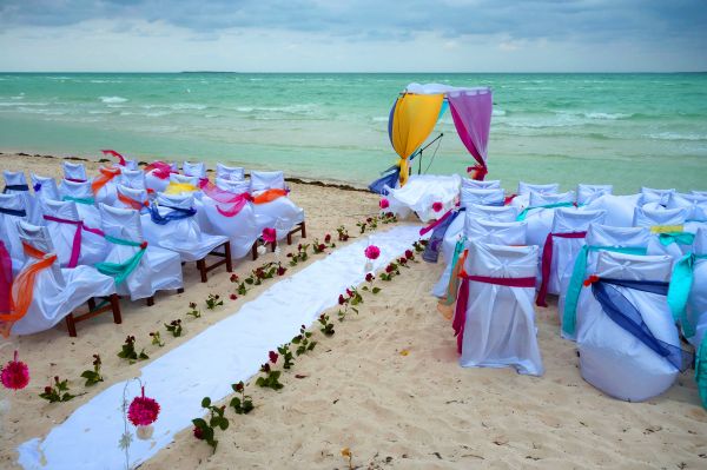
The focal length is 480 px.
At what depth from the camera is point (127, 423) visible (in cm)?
314

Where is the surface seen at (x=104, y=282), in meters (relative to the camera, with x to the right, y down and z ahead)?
(-2.24, 0.42, 4.32)

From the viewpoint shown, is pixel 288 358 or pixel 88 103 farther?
pixel 88 103

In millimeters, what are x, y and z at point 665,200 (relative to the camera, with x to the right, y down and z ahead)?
(3706, -406, 5711)

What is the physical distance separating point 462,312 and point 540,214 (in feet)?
6.14

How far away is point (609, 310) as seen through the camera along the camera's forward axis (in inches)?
132

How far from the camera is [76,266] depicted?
4.68 metres

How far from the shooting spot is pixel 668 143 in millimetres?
16094

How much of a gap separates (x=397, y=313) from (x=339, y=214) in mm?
3871

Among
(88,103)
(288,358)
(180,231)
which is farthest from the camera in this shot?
(88,103)

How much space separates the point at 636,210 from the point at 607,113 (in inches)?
838

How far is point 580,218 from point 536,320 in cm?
107

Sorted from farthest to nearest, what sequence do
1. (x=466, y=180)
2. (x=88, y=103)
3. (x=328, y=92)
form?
(x=328, y=92) > (x=88, y=103) > (x=466, y=180)

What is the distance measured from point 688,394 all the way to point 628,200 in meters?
2.60

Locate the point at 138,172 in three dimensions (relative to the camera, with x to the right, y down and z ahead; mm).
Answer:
(-3132, -910, 6996)

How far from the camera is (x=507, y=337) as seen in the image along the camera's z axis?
3732 mm

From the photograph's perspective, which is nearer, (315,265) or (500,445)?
(500,445)

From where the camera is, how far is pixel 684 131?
18.1 meters

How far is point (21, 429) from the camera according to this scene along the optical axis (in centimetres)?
313

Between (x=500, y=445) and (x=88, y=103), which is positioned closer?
(x=500, y=445)

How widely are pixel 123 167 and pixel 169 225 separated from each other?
10.0 ft

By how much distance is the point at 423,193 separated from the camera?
7648mm

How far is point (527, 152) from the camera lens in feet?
49.9
